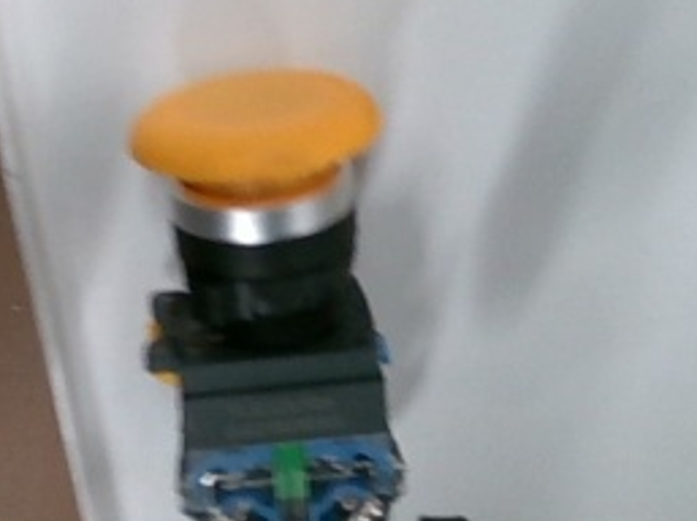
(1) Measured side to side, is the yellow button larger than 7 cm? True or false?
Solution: False
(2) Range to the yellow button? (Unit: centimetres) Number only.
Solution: 16.0
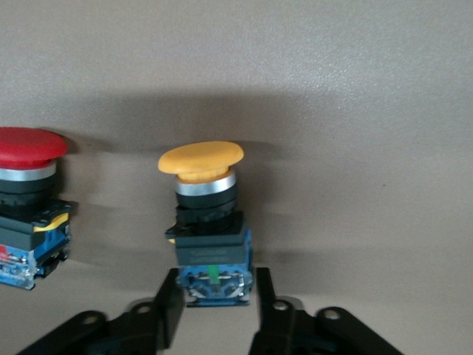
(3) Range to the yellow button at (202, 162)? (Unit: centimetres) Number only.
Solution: 12.8
